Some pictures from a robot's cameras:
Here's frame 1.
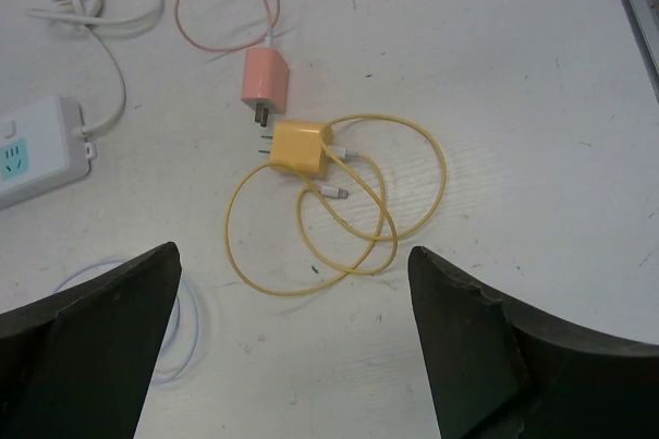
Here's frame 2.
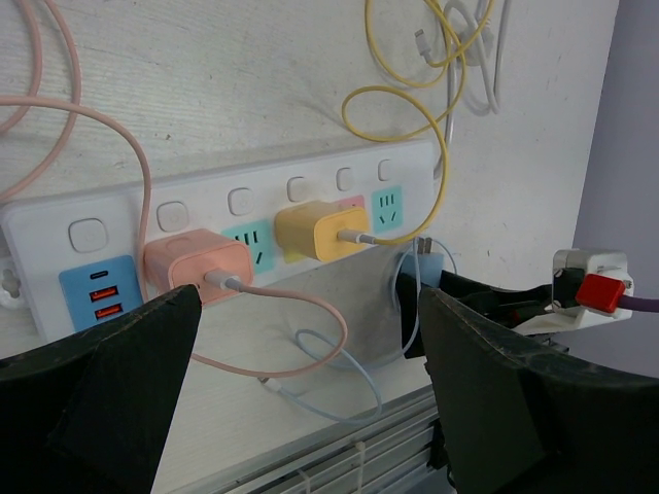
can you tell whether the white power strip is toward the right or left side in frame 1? left
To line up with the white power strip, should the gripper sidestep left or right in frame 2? left
